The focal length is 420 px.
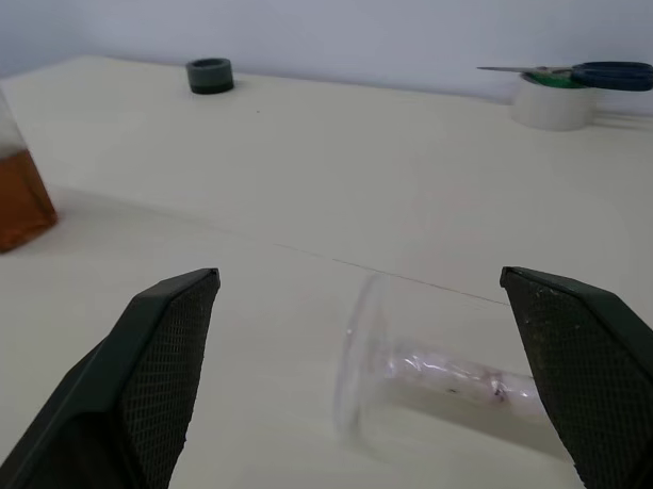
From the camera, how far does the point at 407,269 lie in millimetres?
287

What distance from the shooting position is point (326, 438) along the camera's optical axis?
0.192 meters

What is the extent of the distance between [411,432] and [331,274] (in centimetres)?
12.0

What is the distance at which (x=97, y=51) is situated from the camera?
2.637ft

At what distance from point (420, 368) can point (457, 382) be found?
1.8 cm

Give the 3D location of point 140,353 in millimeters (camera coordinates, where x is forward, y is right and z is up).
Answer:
(62, -28, -16)

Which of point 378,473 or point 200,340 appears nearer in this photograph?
point 200,340

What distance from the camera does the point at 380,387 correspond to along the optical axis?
8.12 inches

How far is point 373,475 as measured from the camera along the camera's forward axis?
0.585 ft

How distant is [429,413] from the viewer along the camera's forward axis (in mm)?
195

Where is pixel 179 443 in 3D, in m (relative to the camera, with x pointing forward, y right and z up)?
(0.074, -0.026, -0.035)

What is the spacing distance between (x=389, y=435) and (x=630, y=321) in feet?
0.468

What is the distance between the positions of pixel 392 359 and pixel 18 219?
296 millimetres

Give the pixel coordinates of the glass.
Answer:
(409, 371)

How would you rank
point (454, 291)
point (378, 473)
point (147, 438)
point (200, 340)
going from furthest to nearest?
point (454, 291) > point (378, 473) > point (200, 340) > point (147, 438)

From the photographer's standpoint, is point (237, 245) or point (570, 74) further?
point (570, 74)

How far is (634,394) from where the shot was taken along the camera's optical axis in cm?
6.2

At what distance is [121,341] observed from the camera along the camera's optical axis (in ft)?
0.211
